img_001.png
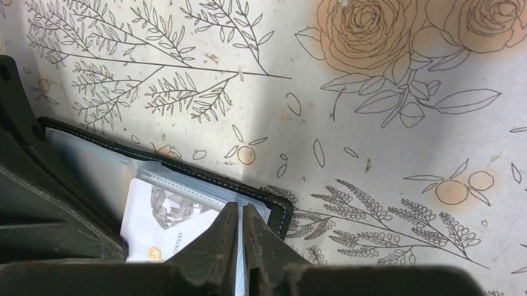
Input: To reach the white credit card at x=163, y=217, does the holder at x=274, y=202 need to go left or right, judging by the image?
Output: left
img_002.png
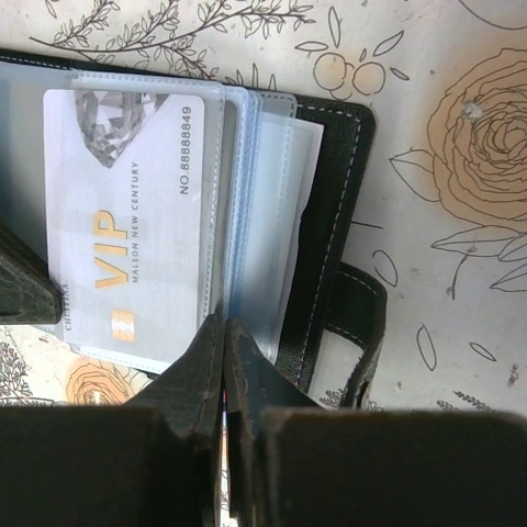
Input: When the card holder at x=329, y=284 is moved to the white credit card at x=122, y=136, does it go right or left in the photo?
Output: left
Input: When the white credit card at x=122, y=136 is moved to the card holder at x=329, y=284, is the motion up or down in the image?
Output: down
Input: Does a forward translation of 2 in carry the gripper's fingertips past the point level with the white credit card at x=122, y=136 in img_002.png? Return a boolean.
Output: true
